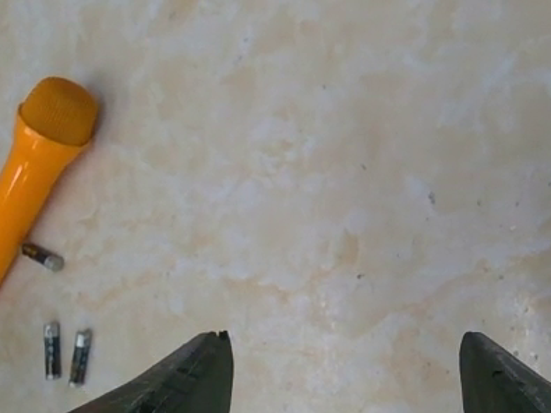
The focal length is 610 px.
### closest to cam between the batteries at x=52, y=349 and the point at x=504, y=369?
the point at x=504, y=369

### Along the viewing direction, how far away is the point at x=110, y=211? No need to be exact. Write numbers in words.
forty-five centimetres

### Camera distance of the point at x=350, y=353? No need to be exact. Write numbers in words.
thirty-four centimetres

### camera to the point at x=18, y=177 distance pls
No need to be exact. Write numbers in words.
forty-five centimetres

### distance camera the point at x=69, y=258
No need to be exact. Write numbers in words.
forty-eight centimetres

